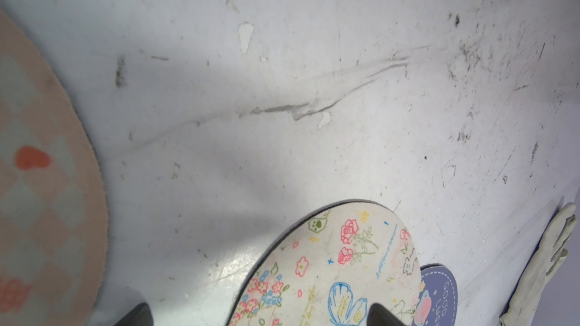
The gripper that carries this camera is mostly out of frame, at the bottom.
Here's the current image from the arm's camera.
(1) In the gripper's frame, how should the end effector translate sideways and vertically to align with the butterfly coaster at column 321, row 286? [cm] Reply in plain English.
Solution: In the end effector's frame, pointing the fingers straight at the butterfly coaster at column 321, row 286 calls for a shift of 3.7 centimeters right and 2.8 centimeters down.
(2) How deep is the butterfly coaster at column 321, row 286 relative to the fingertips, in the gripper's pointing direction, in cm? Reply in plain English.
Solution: The axial distance from the jaws to the butterfly coaster at column 321, row 286 is 3.8 centimeters.
